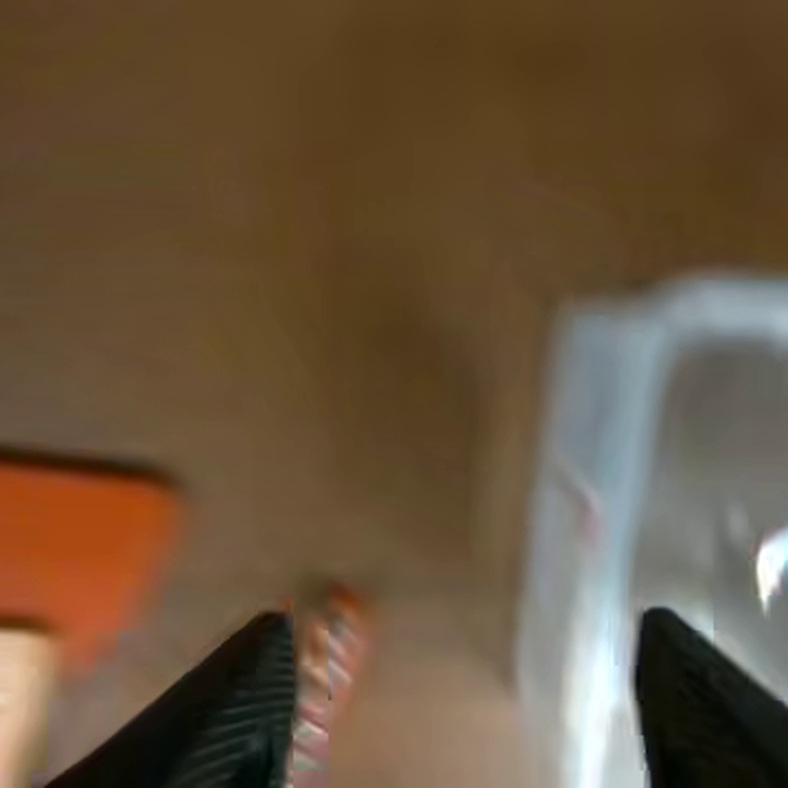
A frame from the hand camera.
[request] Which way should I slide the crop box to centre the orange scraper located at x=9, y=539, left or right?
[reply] Left.
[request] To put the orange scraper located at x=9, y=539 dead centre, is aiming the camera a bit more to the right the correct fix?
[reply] No.
